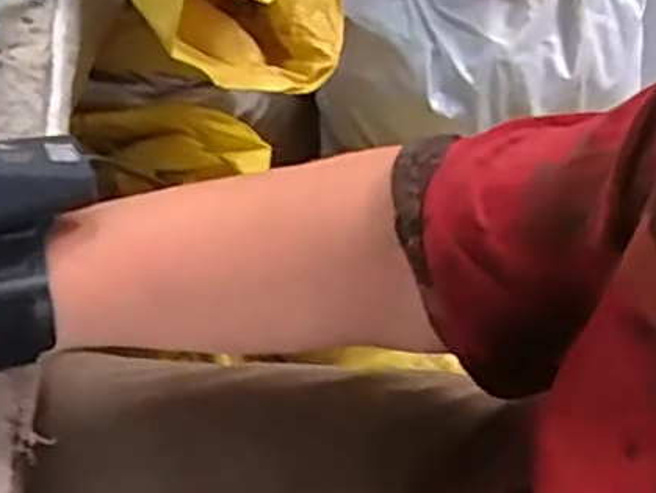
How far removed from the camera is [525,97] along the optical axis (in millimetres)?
790

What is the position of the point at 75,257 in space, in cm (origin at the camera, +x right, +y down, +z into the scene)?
(-10.1, 0.4, 35.4)

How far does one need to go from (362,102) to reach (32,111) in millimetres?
398

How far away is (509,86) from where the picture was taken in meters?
0.785

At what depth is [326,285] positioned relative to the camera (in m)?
0.371

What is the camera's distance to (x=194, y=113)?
0.781m

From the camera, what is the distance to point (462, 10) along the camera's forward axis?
2.616ft

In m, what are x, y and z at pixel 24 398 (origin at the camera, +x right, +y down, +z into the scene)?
(-0.138, 0.069, 0.402)

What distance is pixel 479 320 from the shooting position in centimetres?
34.0

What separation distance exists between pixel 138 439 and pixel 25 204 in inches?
5.88

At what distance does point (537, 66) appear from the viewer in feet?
2.623

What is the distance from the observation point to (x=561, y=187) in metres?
0.303

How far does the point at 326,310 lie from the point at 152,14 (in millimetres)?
254

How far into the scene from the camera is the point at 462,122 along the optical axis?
2.560ft

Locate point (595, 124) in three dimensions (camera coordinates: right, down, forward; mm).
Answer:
(92, -42, 309)
